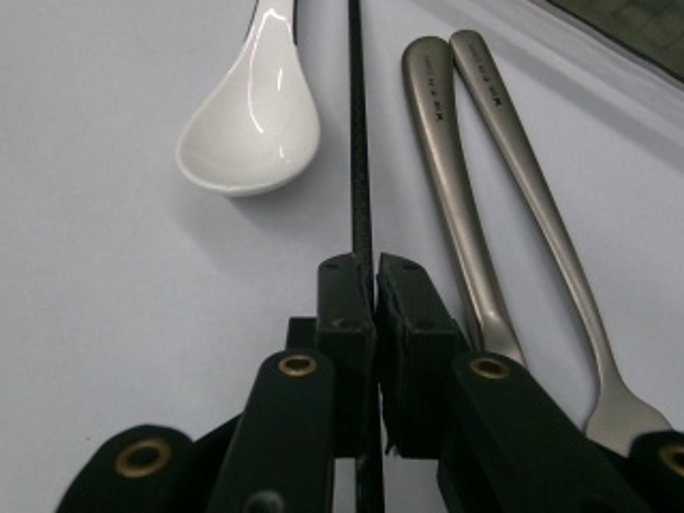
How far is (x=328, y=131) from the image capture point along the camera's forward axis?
156mm

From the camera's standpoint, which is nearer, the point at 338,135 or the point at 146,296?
the point at 146,296

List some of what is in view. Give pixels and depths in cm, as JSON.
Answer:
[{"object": "thin black chopstick", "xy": [358, 137], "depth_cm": 15.0}, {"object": "white ceramic spoon", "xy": [253, 118], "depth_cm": 14.7}]

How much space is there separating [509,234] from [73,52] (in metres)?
0.17

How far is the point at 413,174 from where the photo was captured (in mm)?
149

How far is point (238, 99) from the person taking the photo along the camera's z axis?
0.488ft

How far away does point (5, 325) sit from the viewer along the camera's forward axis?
13.0cm

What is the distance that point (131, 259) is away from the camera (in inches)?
5.43

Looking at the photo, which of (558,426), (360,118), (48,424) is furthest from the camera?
(360,118)

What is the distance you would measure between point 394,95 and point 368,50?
0.075 ft

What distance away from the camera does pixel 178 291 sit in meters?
0.13

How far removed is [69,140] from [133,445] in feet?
0.45

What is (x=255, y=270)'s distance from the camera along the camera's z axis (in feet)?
0.45

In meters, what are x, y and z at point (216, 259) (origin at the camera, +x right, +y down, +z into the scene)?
(-0.037, 0.001, 0.137)

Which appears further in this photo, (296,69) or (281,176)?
(296,69)

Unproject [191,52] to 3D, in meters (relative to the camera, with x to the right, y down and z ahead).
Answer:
(-0.057, -0.077, 0.172)

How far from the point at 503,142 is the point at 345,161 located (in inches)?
1.98

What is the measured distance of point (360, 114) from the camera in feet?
0.51
